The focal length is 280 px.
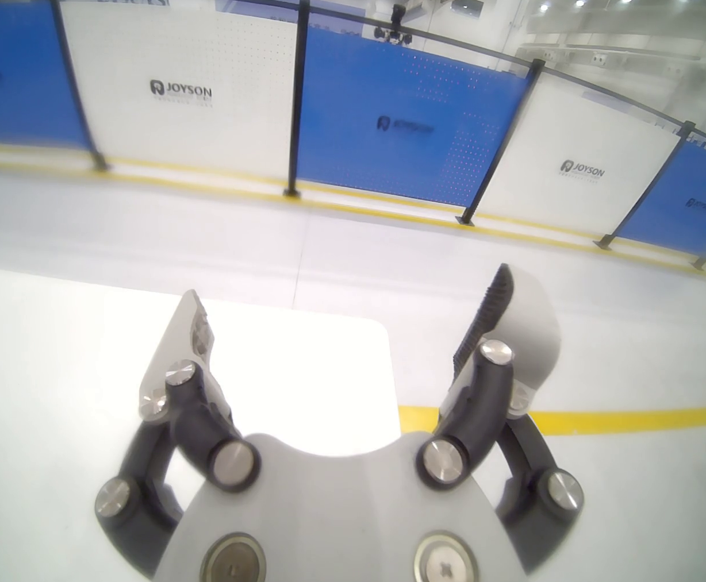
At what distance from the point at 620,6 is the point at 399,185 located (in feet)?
6.272

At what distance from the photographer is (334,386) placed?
1.318ft

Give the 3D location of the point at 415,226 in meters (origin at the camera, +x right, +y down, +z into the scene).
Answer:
(0.453, -0.482, 2.008)

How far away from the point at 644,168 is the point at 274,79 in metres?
2.903

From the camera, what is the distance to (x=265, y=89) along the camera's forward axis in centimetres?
161.6

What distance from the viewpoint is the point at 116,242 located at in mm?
1367

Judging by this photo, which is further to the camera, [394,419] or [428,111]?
[428,111]

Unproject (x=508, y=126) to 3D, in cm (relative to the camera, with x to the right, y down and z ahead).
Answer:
(108.3, -114.5, 182.4)

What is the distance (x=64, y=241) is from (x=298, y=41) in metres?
1.679

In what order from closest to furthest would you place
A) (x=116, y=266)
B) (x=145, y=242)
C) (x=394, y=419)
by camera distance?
(x=394, y=419) < (x=116, y=266) < (x=145, y=242)

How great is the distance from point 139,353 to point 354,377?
0.308 metres

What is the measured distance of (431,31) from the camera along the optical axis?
1571 millimetres

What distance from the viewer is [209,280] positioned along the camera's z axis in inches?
51.76

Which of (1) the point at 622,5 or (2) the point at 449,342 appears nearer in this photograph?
(2) the point at 449,342

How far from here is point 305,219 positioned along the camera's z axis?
5.969ft

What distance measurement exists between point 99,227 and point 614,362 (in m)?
2.864

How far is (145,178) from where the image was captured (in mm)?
1792

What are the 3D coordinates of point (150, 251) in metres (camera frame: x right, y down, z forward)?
(-1.043, -0.201, 1.364)

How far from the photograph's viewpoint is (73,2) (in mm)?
1195

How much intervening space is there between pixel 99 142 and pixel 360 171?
73.79 inches

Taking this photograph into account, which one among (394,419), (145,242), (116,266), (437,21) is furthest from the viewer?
(437,21)

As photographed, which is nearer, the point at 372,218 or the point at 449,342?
the point at 449,342

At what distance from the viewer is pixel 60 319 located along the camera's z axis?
38.5 cm
